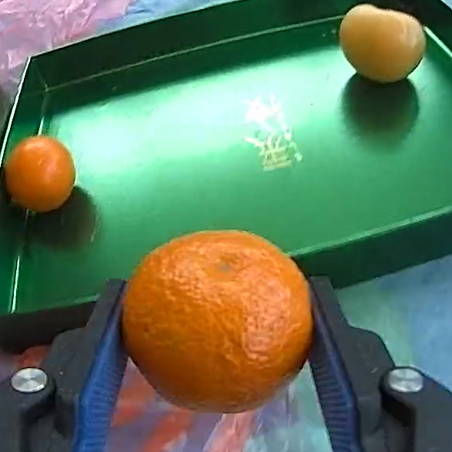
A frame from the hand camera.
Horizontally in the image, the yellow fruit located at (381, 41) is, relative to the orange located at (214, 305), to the right.
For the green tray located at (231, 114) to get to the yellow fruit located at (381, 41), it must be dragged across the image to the right.
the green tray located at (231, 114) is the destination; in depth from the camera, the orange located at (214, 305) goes farther
